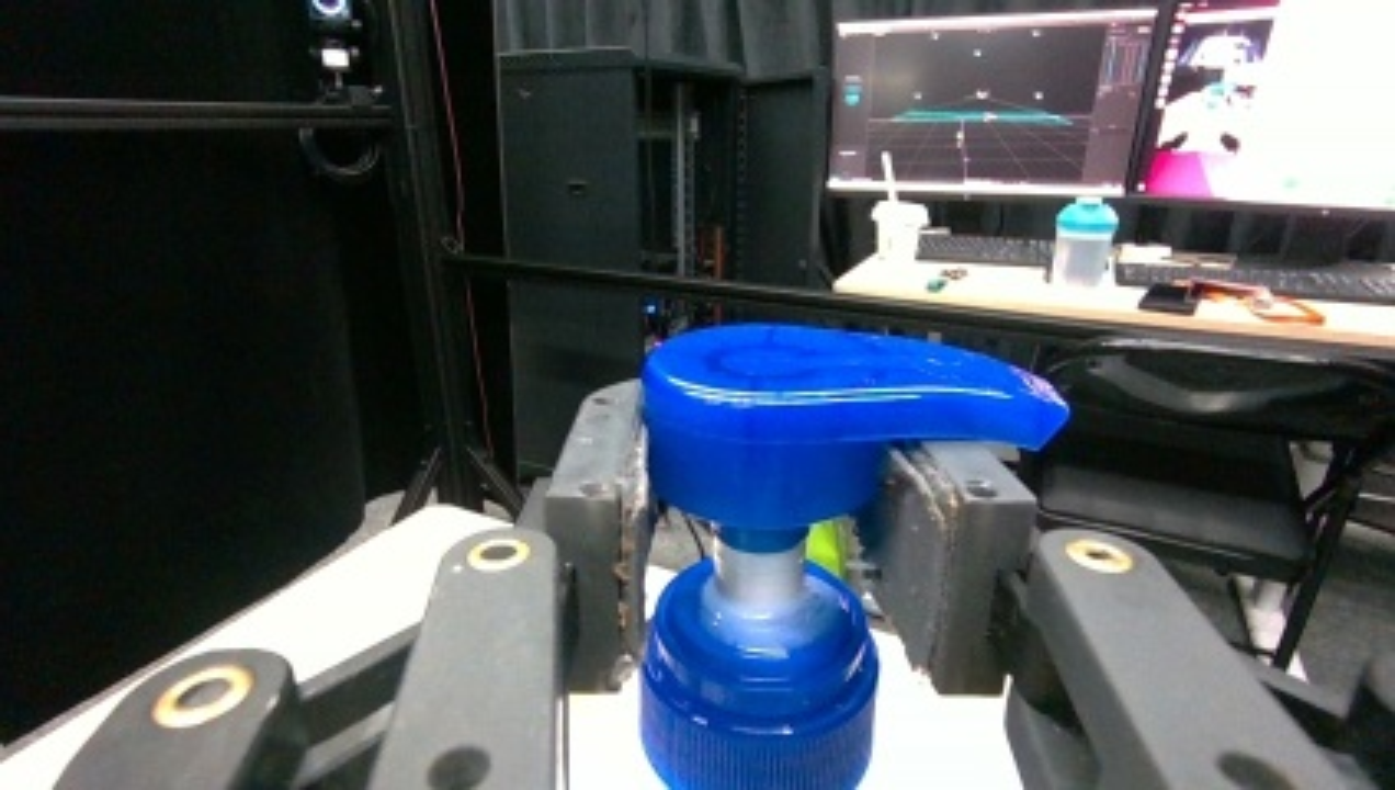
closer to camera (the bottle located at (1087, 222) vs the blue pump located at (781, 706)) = blue pump
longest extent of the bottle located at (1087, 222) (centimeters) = 13.5
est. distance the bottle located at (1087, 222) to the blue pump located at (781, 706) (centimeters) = 123.6
